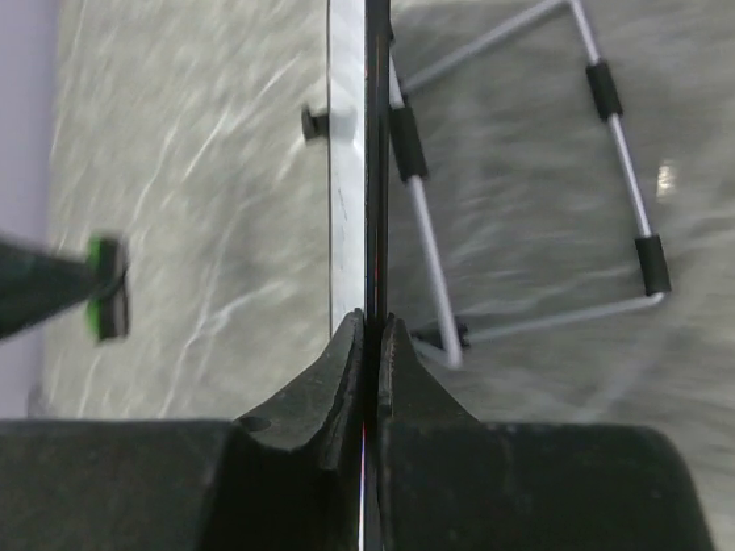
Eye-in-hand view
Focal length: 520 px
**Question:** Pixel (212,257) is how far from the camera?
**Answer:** Around 449 millimeters

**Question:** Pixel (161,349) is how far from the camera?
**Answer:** Around 517 millimeters

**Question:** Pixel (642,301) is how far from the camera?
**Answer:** Around 231 millimeters

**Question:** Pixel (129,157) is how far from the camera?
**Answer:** Around 531 millimeters

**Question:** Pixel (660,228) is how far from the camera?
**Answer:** Around 224 millimeters

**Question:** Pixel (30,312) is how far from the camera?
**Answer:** Around 330 millimeters

